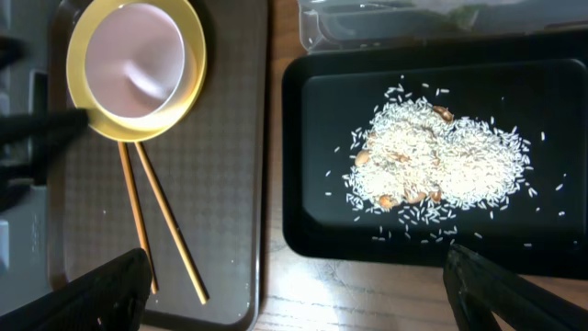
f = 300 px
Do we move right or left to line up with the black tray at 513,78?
right
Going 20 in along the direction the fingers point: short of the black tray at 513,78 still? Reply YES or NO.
NO
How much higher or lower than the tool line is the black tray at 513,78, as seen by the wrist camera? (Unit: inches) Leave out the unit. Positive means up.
1.2
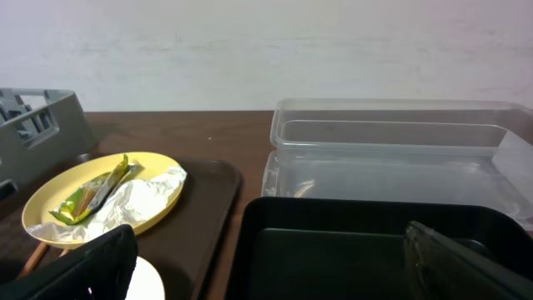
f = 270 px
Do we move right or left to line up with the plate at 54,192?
left
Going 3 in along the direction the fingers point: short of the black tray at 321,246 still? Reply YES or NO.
YES
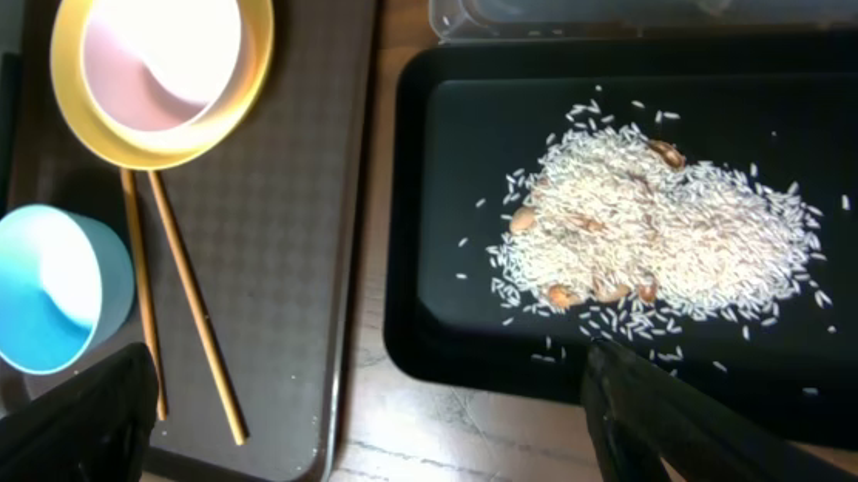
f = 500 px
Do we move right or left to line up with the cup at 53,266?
left
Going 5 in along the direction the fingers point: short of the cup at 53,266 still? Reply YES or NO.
YES
